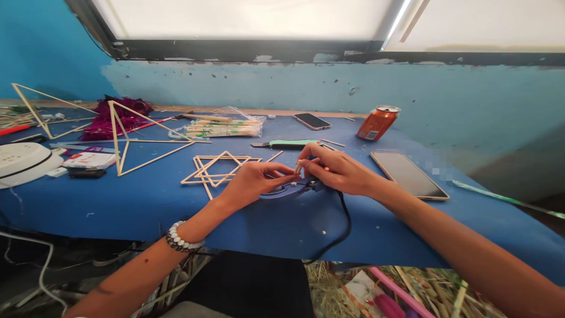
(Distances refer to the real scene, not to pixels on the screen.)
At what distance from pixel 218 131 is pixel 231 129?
0.126 feet

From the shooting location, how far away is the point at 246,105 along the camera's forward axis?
713mm

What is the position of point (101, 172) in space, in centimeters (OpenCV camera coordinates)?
(-39.1, 3.7, 28.8)

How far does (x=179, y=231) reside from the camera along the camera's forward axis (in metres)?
0.202

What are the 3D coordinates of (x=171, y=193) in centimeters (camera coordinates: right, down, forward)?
(-20.7, 8.5, 26.5)

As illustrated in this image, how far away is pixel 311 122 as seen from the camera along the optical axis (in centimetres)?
57.4

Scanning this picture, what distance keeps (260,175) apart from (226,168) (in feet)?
0.448

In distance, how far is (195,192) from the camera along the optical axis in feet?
0.892

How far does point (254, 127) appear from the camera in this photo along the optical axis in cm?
46.8

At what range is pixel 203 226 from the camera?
0.208 meters

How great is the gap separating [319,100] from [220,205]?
0.694 meters

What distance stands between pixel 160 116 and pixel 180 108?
0.122 metres

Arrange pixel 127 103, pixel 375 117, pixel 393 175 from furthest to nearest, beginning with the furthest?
pixel 127 103
pixel 375 117
pixel 393 175

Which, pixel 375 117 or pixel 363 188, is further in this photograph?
pixel 375 117

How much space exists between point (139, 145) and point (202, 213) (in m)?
0.364

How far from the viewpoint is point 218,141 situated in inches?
16.72

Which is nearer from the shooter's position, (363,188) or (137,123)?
(363,188)

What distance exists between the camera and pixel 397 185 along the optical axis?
0.804ft

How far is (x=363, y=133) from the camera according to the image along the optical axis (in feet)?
1.595

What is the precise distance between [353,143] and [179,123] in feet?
1.899

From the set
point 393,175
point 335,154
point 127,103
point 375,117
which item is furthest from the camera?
point 127,103

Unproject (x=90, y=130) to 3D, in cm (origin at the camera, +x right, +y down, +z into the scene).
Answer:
(-54.0, -10.6, 37.1)

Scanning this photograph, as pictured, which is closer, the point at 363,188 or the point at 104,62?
the point at 363,188
